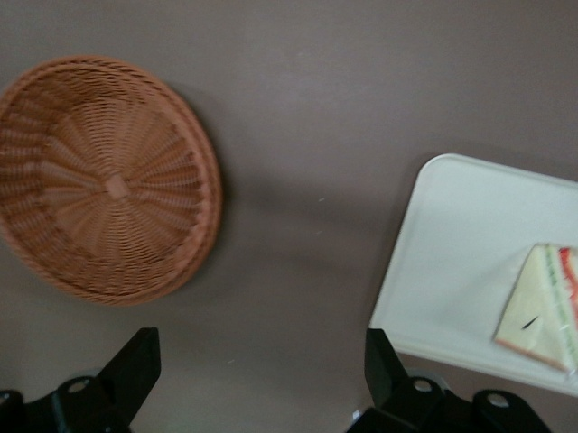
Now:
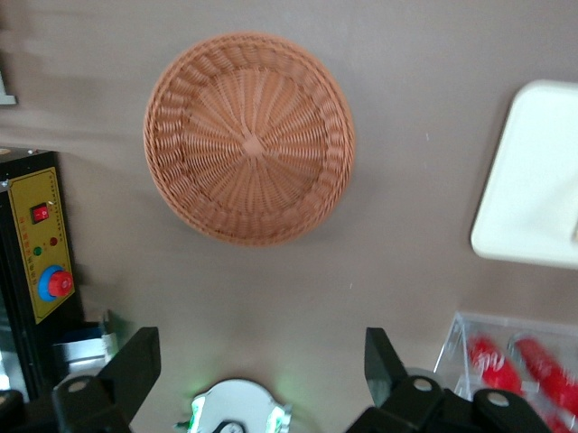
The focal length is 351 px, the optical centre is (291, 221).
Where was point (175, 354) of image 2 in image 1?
hidden
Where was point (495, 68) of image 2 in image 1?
[400, 130]
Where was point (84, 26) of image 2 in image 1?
out of view
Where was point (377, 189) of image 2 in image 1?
[261, 253]
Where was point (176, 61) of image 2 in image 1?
[19, 79]
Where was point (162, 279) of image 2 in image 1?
[15, 324]
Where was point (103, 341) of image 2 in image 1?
out of view
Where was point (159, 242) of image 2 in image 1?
[14, 281]
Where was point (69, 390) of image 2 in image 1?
on the gripper
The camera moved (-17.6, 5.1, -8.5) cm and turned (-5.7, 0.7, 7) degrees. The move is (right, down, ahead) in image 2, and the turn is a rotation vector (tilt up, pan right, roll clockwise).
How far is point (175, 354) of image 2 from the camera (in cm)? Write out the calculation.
Match in image 1: hidden, so can't triangulate
Estimated depth ≈ 68.6 cm
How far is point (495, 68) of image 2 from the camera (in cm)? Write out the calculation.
Match in image 1: (400, 130)
Lens distortion: small
With the camera's turn undone = (400, 130) rotated by (5.7, -0.7, -7) degrees = (384, 79)
Disparity in x = 384 − 495 = -111 px
Pixels from centre = 384 − 291 = 93 px
Depth = (focal length × move right − pixels from centre × move ahead) ÷ disparity = (351 × (-17.6) − 93 × (-8.5)) ÷ (-111) = (-6177.6 − (-790.5)) ÷ (-111) = -5387.1 ÷ (-111) = 48.5 cm
